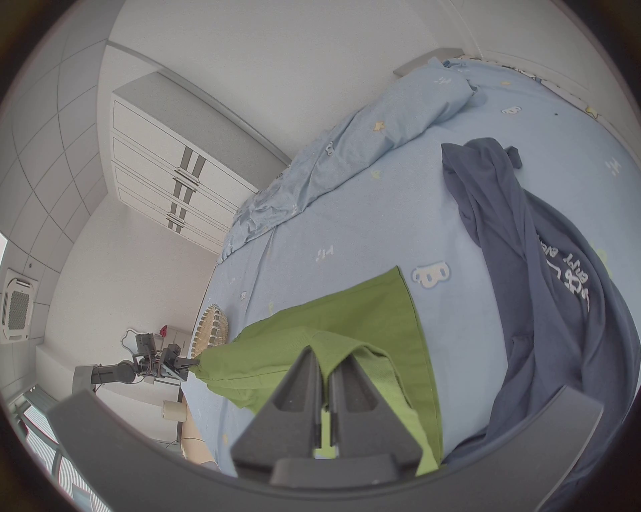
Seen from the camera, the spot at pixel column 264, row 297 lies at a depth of 0.49 metres.
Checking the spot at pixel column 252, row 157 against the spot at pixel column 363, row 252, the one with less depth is the spot at pixel column 363, row 252.
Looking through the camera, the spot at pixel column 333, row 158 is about 0.48 metres away.
